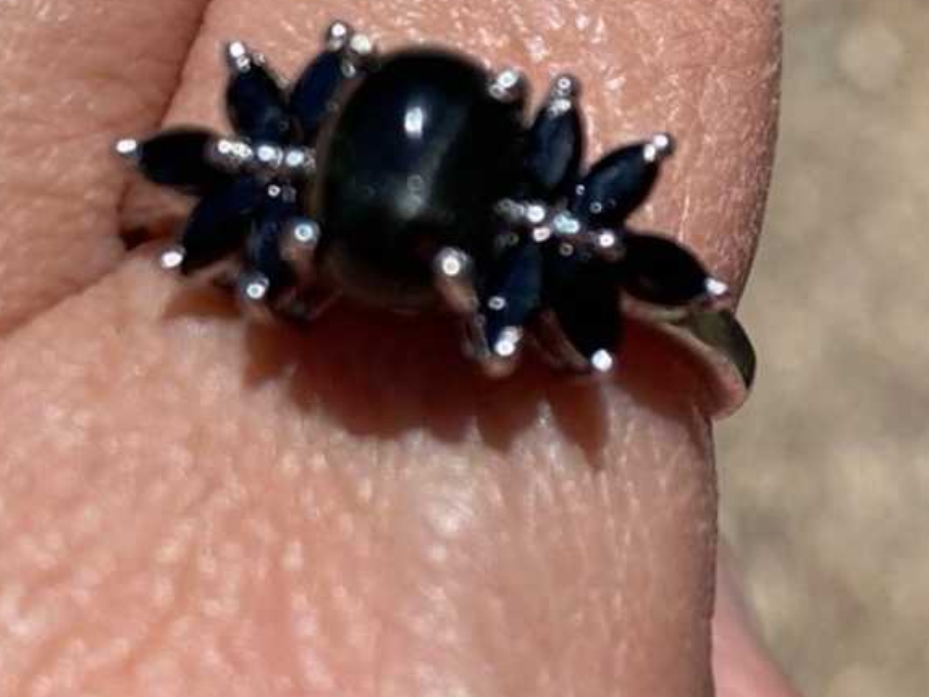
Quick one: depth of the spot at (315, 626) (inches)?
approx. 4.5 inches
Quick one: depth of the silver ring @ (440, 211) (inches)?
approx. 4.4 inches
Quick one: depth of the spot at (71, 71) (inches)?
approx. 4.9 inches
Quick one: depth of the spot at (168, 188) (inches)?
approx. 4.7 inches
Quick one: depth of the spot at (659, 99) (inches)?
approx. 5.1 inches
